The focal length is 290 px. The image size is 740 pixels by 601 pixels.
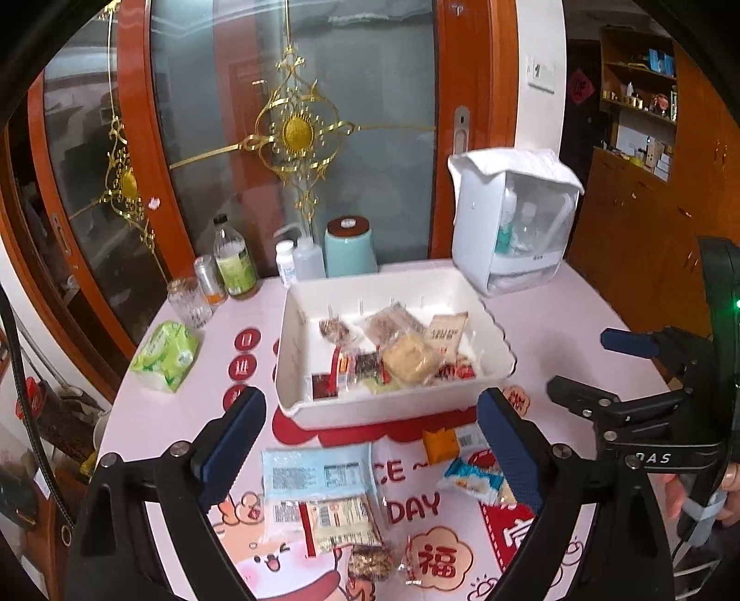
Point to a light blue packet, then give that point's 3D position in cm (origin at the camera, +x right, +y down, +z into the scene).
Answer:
[317, 476], at (-6.0, 19.7, 29.9)

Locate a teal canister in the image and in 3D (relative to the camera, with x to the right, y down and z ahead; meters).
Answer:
(350, 252), at (-0.033, -0.119, 0.547)

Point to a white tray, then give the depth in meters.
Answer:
(379, 412), 0.350 meters

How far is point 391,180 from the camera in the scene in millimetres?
585

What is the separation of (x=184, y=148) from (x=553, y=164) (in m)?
0.767

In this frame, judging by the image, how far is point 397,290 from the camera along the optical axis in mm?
521

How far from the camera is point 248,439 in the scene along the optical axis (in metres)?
0.093

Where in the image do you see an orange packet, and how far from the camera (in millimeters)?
[442, 446], 331 millimeters

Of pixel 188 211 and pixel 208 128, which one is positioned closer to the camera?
pixel 208 128

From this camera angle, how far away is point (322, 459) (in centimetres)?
31.9

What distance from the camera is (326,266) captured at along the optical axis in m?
0.598

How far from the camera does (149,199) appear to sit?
0.468 m

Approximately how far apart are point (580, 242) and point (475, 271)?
6.378 feet

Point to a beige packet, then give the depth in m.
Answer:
[342,520], 0.247 m

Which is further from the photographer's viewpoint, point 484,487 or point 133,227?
point 133,227

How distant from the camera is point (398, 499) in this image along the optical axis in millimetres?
296

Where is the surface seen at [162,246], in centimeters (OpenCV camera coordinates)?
(-50.2, -16.3, 54.9)

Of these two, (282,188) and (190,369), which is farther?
(282,188)

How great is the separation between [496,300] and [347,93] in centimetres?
53.3

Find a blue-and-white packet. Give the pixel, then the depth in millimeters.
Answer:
(470, 481), 282 millimeters

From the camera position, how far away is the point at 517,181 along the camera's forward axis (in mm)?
438

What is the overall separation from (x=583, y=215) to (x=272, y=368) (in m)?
2.349

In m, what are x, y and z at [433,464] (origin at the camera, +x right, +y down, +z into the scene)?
(0.085, 0.196, 0.325)
